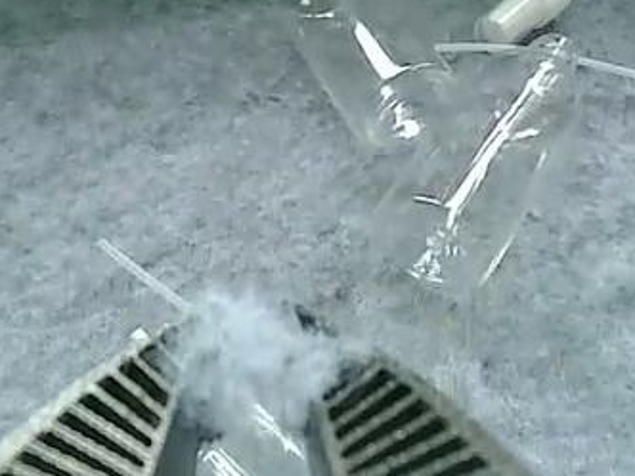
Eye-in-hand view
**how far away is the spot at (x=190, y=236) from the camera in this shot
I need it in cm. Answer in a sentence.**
It's roughly 30.2 cm from the lens.

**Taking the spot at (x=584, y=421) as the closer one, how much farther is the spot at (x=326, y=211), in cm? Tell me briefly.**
About 4.4 cm.

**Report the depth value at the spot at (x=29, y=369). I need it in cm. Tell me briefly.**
Somewhere near 27.0 cm.

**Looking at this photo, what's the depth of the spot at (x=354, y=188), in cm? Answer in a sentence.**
It's about 31.7 cm away.

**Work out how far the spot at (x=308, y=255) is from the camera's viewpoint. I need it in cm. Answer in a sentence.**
The camera is 29.9 cm from the spot at (x=308, y=255).

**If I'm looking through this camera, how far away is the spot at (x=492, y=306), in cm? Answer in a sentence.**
The camera is 28.9 cm from the spot at (x=492, y=306).

